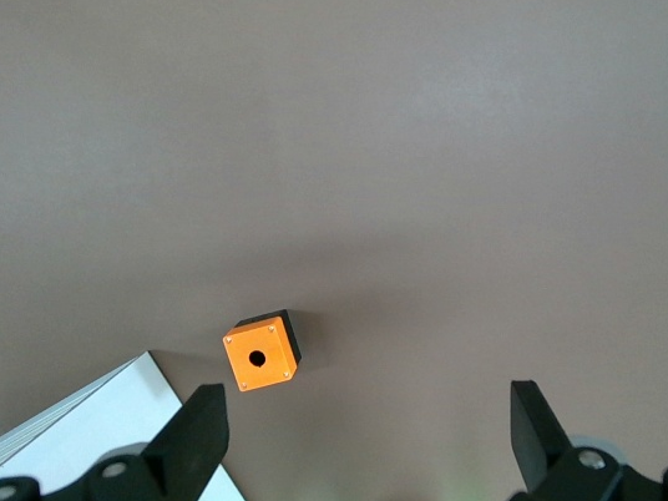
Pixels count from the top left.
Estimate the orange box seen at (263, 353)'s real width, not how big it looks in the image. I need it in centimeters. Approximately 8.7 centimeters
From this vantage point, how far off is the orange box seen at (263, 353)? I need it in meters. Approximately 0.619 meters
